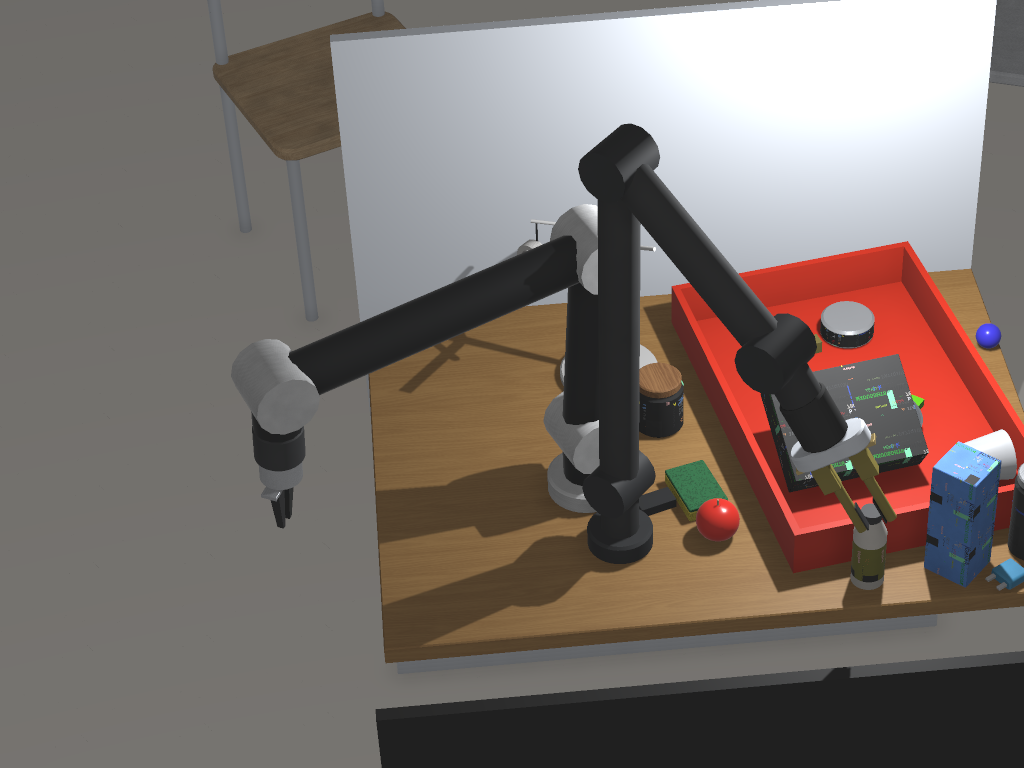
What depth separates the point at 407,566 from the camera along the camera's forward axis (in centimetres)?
358.8

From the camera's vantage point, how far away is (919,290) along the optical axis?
3.962m

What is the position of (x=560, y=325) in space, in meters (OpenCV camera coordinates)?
(0.079, -0.095, 3.998)

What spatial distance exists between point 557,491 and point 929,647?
1253 mm

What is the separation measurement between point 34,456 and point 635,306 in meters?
2.206

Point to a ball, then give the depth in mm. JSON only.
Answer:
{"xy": [988, 335], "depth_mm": 3880}

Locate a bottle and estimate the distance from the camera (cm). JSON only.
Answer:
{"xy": [869, 551], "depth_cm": 346.2}

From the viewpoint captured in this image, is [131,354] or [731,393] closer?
[731,393]

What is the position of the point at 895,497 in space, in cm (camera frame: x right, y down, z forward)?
(56.7, 16.8, 365.0)

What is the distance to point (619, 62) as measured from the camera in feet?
12.467

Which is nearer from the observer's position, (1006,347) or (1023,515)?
(1023,515)

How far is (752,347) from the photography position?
121.54 inches

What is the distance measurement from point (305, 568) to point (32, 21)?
2247 mm

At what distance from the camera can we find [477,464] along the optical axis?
147.66 inches

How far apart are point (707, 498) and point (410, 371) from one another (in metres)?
0.568

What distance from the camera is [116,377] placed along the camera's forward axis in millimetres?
5337

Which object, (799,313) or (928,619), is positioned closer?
(799,313)

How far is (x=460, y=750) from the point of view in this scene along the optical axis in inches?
127.22

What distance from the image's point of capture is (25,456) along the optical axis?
515.2 centimetres
